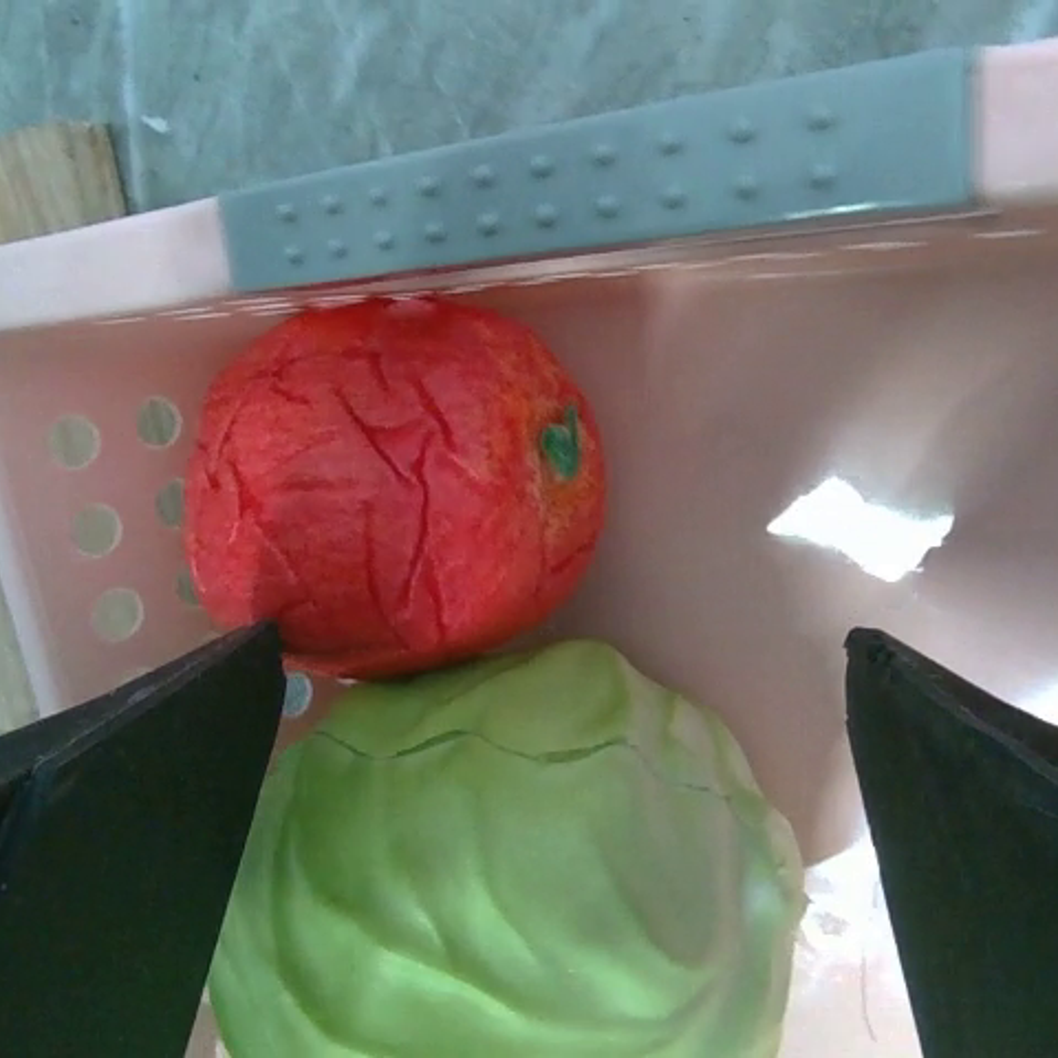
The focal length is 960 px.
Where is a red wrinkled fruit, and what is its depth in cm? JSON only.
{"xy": [400, 461], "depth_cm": 13.9}
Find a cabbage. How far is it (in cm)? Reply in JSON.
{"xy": [521, 887], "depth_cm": 12.7}
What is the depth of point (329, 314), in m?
0.144
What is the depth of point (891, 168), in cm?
7.5
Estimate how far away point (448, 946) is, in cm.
12.5
